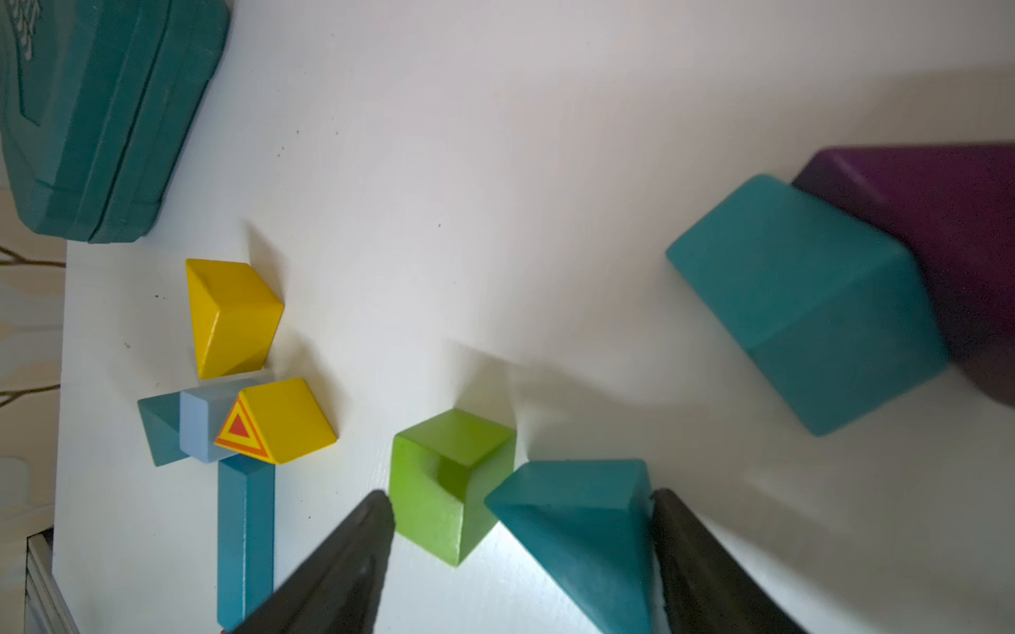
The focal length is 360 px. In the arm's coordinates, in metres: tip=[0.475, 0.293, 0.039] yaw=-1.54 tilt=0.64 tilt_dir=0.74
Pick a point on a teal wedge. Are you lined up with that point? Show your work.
Teal wedge: at (576, 527)
Spot straight below the gripper: (516, 514)
Offset right in the image ≈ 0.017 m
Offset up in the image ≈ 0.002 m
Image right, in the arm's axes = (cos(yaw), sin(yaw)) = (cos(-1.54), sin(-1.54)) = (0.031, -1.000)
Image up, in the arm's axes = (-sin(yaw), cos(yaw)) = (1.000, 0.031)
Move = offset right × image right + offset up × image up = 0.017 × (0.031, -1.000) + 0.002 × (1.000, 0.031) = (0.003, -0.017) m
New position = tip + move = (0.475, 0.293) + (0.003, -0.017) = (0.478, 0.276) m
Length of the move = √(0.003² + (-0.017)²) = 0.017 m
Lined up (within 0.02 m)? 0.017 < 0.02, so yes
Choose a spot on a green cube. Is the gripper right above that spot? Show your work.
Green cube: at (446, 483)
Spot straight below the gripper: (516, 514)
Offset right in the image ≈ -0.021 m
Offset up in the image ≈ 0.005 m
Image right, in the arm's axes = (cos(yaw), sin(yaw)) = (cos(-1.54), sin(-1.54)) = (0.031, -1.000)
Image up, in the arm's axes = (-sin(yaw), cos(yaw)) = (1.000, 0.031)
Move = offset right × image right + offset up × image up = -0.021 × (0.031, -1.000) + 0.005 × (1.000, 0.031) = (0.004, 0.021) m
New position = tip + move = (0.475, 0.293) + (0.004, 0.021) = (0.479, 0.314) m
Length of the move = √(0.004² + 0.021²) = 0.021 m
Lined up (within 0.02 m)? 0.021 ≥ 0.02, so no
